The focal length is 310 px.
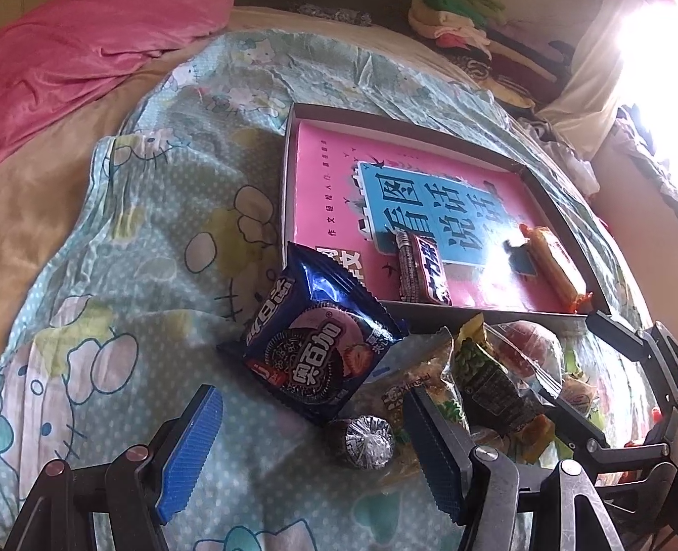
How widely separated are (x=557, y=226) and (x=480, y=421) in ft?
0.88

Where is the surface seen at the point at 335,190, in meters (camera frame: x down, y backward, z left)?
(-0.068, -0.246, 0.002)

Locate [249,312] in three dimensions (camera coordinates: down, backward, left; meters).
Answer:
(0.020, -0.163, 0.048)

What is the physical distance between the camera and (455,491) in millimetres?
62

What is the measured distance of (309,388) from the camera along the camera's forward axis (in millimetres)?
133

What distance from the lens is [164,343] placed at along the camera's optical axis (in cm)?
13.3

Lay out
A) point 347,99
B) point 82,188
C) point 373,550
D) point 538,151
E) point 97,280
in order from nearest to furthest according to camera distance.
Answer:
point 373,550 → point 97,280 → point 82,188 → point 347,99 → point 538,151

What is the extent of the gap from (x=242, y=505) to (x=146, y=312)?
11.0cm

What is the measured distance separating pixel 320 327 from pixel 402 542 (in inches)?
4.82

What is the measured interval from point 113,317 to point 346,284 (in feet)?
0.41

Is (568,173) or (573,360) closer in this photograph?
(573,360)

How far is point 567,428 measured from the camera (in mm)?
126

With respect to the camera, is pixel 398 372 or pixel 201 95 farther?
pixel 201 95

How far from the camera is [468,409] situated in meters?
0.15

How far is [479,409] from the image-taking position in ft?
0.47

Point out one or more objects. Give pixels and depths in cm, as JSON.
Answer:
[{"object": "shallow box", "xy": [513, 215], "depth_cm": 30.3}, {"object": "Hello Kitty sheet", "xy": [118, 316], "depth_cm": 13.7}, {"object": "foil-wrapped sweet", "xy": [364, 442], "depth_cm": 11.8}, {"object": "blue Oreo packet", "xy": [317, 338], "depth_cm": 12.5}, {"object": "orange rice cracker pack", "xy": [554, 266], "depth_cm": 23.5}]

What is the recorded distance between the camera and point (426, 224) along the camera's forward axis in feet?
0.82

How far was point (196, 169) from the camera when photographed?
0.21 metres
